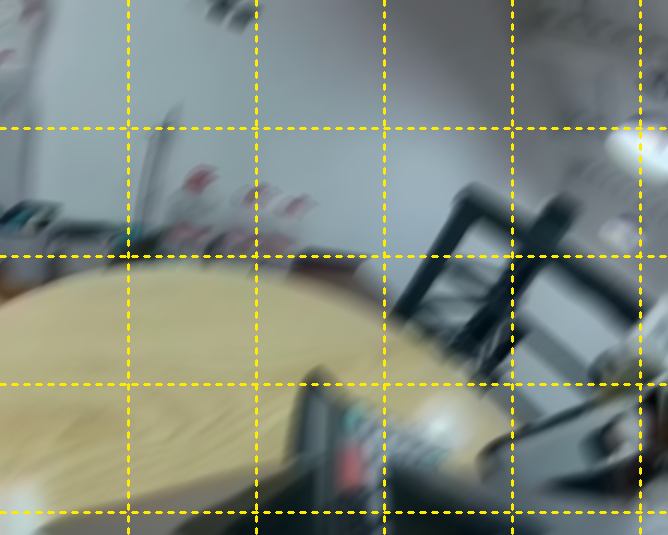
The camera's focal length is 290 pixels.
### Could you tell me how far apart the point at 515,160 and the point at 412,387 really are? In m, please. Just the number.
4.11

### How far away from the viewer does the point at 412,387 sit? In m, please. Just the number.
0.31

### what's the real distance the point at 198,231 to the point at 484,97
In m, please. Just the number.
2.71

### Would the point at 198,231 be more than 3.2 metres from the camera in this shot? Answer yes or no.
no

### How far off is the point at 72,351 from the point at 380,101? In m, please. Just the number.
2.23

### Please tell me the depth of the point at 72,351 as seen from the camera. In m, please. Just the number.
0.16

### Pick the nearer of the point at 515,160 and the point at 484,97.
point at 484,97

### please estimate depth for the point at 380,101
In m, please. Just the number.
1.95

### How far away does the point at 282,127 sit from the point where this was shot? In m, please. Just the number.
1.70

